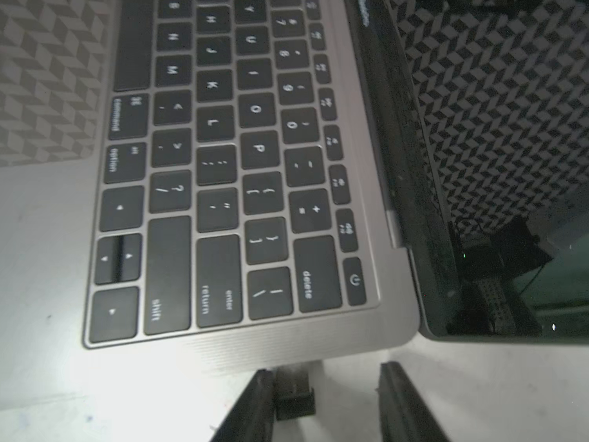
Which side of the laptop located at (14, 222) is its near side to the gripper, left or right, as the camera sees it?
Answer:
right
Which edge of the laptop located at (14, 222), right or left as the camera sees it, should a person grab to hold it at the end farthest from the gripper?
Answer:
left
